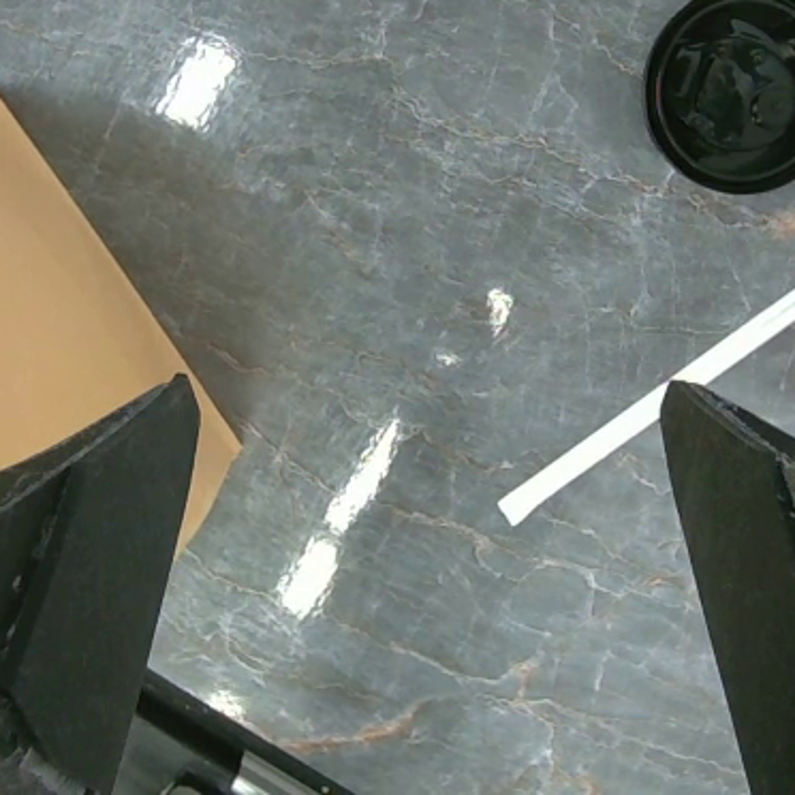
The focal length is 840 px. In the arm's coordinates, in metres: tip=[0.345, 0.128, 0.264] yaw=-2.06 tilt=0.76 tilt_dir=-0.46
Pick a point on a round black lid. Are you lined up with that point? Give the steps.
Round black lid: pixel (749, 63)
Spot straight below the gripper: (444, 270)
Error right in the picture ≈ 0.138 m
Error up in the picture ≈ 0.095 m
Picture right, in the arm's axes = (cos(yaw), sin(yaw)) = (cos(-2.06), sin(-2.06)) = (-0.470, -0.883)
Picture up, in the arm's axes = (-sin(yaw), cos(yaw)) = (0.883, -0.470)
Move = error right × picture right + error up × picture up = 0.138 × (-0.470, -0.883) + 0.095 × (0.883, -0.470) = (0.019, -0.167) m
Target = tip + move = (0.345, 0.128) + (0.019, -0.167) = (0.364, -0.039) m
Distance to move = √(0.019² + (-0.167)²) = 0.168 m
Lined up (within 0.02 m)? 0.168 ≥ 0.02, so no
